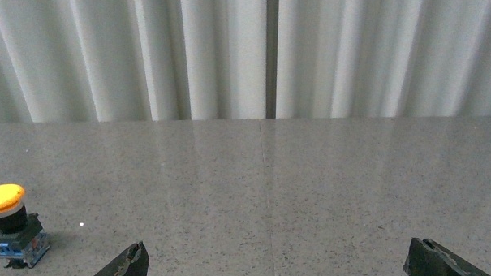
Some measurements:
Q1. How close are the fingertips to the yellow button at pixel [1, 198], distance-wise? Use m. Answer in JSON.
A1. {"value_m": 0.29}

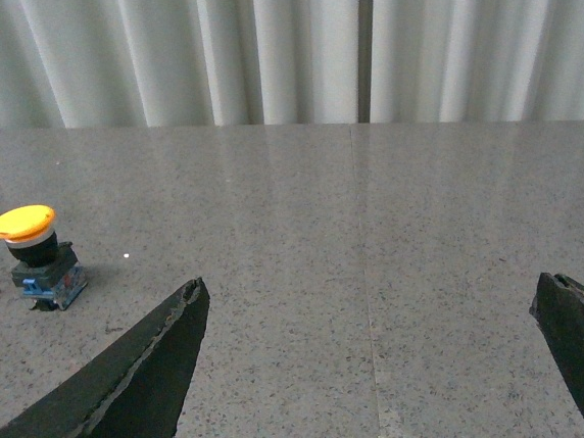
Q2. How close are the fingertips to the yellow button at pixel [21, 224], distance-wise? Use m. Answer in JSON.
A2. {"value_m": 0.30}

